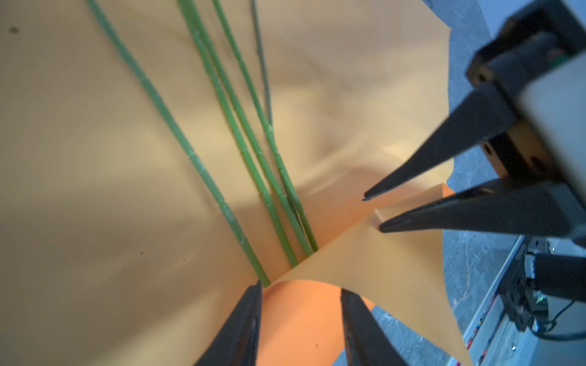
ok so the surface at (518,49) and the surface at (531,331), which one is further away from the camera in this shot The more distant is the surface at (531,331).
Could you tell me how far apart the surface at (518,49) and the surface at (105,183) really are? Roughly 21.6cm in a straight line.
Guess how far the surface at (240,157) is from the lens. It's about 16.3cm away.
the depth at the surface at (80,246)? It's 11.6cm away.
Which of the two, the surface at (153,19) or the surface at (105,183), is further from the camera? The surface at (153,19), it's more distant.
what is distance of the surface at (123,91) to the camera It's 13.6cm away.
How far apart, point to point, are the surface at (123,91) and the surface at (153,19)? About 5.7cm apart.
